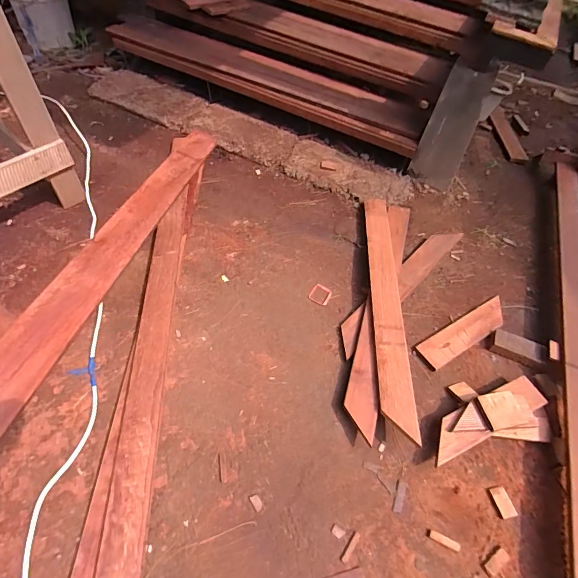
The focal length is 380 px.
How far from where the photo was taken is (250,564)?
2.571ft

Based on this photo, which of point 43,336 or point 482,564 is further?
point 482,564

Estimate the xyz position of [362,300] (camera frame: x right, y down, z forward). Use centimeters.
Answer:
(24.1, 3.8, 122.7)

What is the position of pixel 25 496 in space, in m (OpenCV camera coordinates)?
(-0.583, 0.458, 0.831)

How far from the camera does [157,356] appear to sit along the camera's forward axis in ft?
3.327

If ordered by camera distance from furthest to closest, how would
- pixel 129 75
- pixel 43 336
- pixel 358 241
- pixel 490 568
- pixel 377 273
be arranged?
pixel 129 75, pixel 358 241, pixel 377 273, pixel 490 568, pixel 43 336

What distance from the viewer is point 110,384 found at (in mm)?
1006

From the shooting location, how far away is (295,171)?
5.221 feet

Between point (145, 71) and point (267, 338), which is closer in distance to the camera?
point (267, 338)

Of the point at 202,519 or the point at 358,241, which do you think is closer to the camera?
the point at 202,519

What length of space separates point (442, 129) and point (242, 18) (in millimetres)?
1094

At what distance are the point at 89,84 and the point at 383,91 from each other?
146.2cm

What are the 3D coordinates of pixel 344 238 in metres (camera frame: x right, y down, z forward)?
(0.208, -0.188, 1.404)

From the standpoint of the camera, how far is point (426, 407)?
102.9 centimetres

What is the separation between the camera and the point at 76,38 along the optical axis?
2.136 meters

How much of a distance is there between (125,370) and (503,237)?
1.417 meters

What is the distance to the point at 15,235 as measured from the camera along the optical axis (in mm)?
1318

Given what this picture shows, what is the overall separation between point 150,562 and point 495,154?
78.99 inches

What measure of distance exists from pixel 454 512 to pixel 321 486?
317 mm

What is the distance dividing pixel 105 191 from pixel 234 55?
3.000 feet

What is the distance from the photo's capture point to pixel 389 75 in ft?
5.326

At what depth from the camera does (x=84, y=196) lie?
4.850 ft

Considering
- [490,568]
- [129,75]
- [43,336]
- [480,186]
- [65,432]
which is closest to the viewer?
[43,336]
